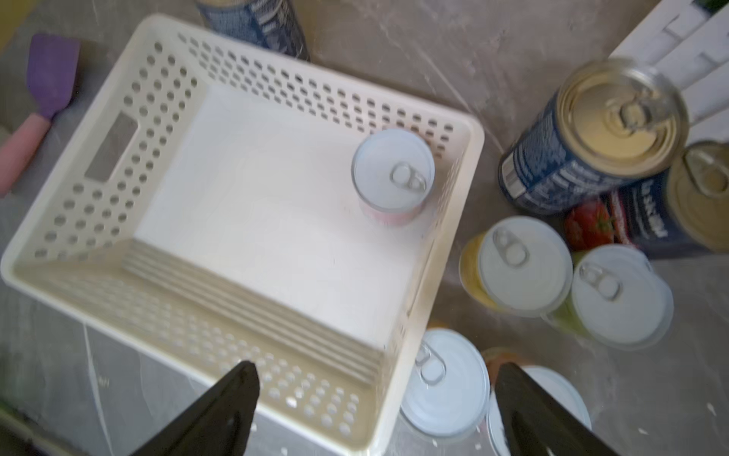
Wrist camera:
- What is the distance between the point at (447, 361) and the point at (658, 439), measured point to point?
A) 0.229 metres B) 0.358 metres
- A
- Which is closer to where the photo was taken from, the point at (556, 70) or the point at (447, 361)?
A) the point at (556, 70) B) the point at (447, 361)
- B
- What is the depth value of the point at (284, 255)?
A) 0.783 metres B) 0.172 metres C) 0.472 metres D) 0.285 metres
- D
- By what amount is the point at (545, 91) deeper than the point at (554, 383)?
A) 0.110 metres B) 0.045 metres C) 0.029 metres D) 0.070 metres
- A
